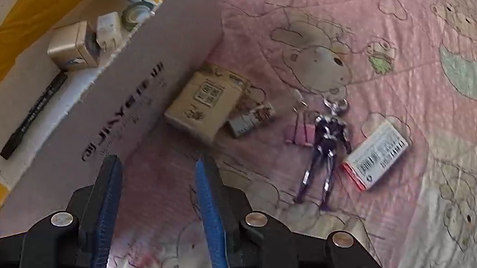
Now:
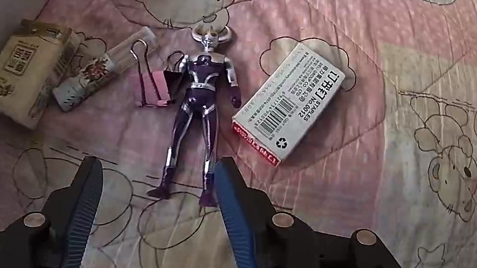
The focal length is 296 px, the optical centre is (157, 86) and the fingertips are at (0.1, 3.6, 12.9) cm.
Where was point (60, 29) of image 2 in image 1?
[240, 79]
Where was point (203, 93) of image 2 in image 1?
[331, 142]
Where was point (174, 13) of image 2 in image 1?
[312, 82]
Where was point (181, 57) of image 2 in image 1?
[317, 115]
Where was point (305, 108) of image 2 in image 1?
[384, 160]
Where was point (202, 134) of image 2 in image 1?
[325, 167]
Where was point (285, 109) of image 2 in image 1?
[374, 159]
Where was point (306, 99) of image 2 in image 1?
[385, 155]
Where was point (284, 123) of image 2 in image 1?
[372, 167]
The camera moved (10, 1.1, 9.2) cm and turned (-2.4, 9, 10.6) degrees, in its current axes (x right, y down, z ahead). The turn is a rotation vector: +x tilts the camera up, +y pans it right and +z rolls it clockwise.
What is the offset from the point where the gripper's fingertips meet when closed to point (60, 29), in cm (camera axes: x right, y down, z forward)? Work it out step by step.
Same point in image 1: (240, 79)
Lens distortion: small
Without the rotation = (240, 79) rotated by (2.4, -9, -10.6) degrees = (188, 56)
Shift in x = 188 - 60 = 128 px
Pixels from centre = 188 - 157 = 31 px
Depth = (focal length * move right - pixels from centre * move ahead) / shift = (296 * 10 - 31 * 9.2) / 128 = (2960 - 285.2) / 128 = 2674.8 / 128 = 20.9 cm
Right of the camera ≈ -7.2 cm
Down from the camera ≈ -4.2 cm
Offset = (right, down, depth) - fingertips = (-7.2, -4.2, 20.9) - (0.1, 3.6, 12.9) = (-7.3, -7.8, 8.0) cm
Would the fingertips close on that exact spot? no
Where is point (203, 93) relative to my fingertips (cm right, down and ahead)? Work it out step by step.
Same point in image 1: (331, 142)
Lens distortion: too large to triangulate
Depth ≈ 16.8 cm
Right of the camera = (x - centre x) * depth / focal length = (203 - 157) * 16.8 / 296 = 2.6 cm
Down from the camera = (y - centre y) * depth / focal length = (93 - 86) * 16.8 / 296 = 0.4 cm
Offset = (right, down, depth) - fingertips = (2.6, 0.4, 16.8) - (0.1, 3.6, 12.9) = (2.5, -3.2, 3.9) cm
Would the fingertips close on that exact spot? no
